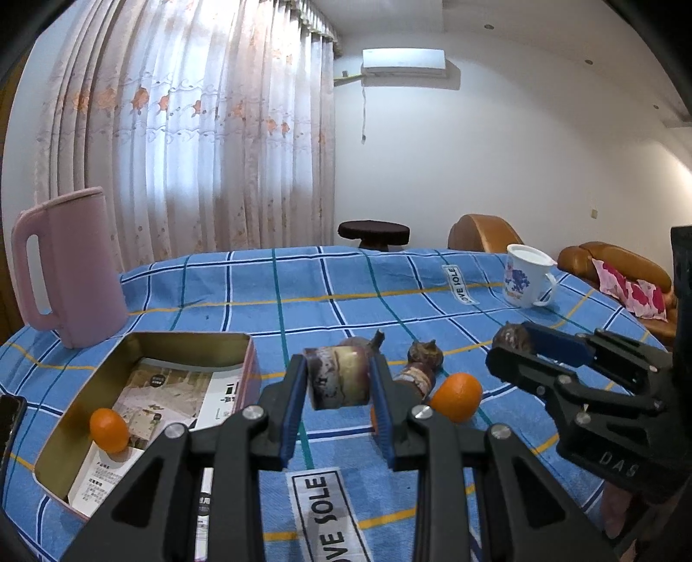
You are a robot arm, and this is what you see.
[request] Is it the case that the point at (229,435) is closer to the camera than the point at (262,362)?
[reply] Yes.
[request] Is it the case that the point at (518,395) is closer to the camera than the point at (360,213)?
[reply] Yes.
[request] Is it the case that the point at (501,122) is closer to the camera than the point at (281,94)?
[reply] No.
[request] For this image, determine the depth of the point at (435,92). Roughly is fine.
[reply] Around 184 centimetres.
